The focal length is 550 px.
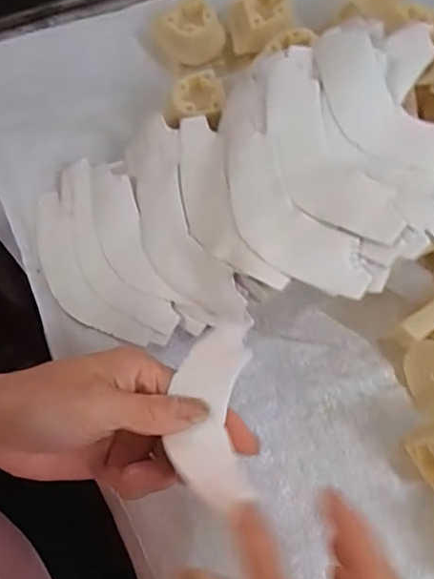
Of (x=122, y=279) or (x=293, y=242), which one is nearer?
(x=293, y=242)

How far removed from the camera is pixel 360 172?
305 millimetres

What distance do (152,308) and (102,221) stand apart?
67 mm

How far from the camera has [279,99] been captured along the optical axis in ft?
1.078

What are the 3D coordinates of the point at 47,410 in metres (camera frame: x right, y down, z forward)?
(-0.078, 0.056, 0.244)

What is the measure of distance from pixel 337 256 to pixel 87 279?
15.4cm

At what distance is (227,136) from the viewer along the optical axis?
340mm

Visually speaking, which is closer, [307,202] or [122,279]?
[307,202]

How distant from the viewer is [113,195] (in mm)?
362

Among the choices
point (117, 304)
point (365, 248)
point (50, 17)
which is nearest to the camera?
point (365, 248)

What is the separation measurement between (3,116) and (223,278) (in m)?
0.205

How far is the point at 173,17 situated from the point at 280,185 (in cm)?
16.4

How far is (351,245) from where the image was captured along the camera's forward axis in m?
0.293

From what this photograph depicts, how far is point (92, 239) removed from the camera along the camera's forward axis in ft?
1.179

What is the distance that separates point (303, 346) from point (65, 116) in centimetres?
22.5

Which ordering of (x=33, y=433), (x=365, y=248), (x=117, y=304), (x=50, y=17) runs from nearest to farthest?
(x=33, y=433)
(x=365, y=248)
(x=117, y=304)
(x=50, y=17)

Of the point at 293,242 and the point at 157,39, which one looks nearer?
the point at 293,242

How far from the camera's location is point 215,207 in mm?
329

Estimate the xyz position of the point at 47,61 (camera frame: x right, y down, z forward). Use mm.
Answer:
(-120, -154, 419)

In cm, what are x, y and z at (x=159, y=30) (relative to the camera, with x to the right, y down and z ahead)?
(-4.0, -16.6, 40.7)

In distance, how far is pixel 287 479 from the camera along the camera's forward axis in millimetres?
325

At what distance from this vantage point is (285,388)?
344mm

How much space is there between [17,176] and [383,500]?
0.316 meters
